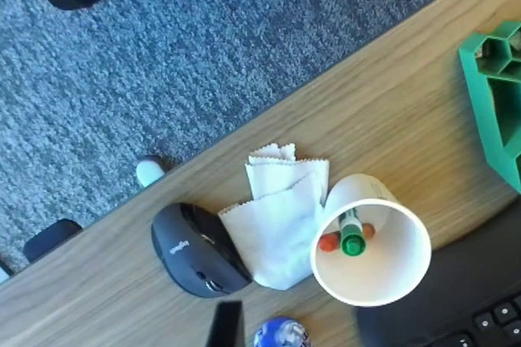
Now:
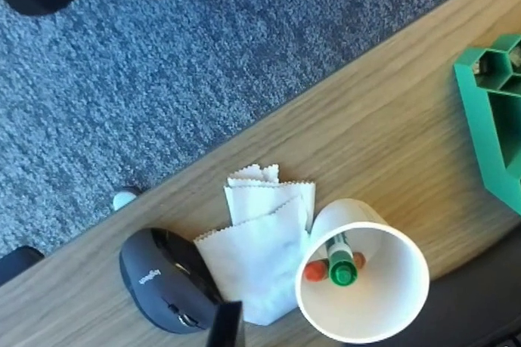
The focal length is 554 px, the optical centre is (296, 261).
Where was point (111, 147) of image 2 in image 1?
[133, 116]
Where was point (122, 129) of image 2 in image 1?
[143, 99]
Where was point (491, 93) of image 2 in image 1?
[491, 78]
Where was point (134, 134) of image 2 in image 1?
[154, 104]
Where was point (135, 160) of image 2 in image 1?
[156, 130]
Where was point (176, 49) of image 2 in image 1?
[194, 19]
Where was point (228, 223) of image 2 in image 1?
[249, 197]
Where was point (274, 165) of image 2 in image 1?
[290, 144]
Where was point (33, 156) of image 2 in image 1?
[59, 126]
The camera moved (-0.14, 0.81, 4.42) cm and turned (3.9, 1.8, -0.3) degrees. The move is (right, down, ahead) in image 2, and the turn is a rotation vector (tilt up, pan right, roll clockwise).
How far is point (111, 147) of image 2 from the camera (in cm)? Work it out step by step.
In image 1: (133, 116)
Lens distortion: small
With the camera's turn undone = (133, 116) rotated by (-3.9, -1.8, 0.3) degrees = (117, 154)
Shift in y = 154 - 147 = 7 px, too small to triangulate
Depth ~ 118.8 cm
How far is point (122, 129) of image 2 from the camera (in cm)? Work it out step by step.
In image 1: (143, 99)
Lens distortion: small
With the camera's turn undone = (143, 99) rotated by (-3.9, -1.8, 0.3) degrees = (128, 137)
Shift in y = 137 - 129 = 8 px, too small to triangulate
Depth ~ 117.4 cm
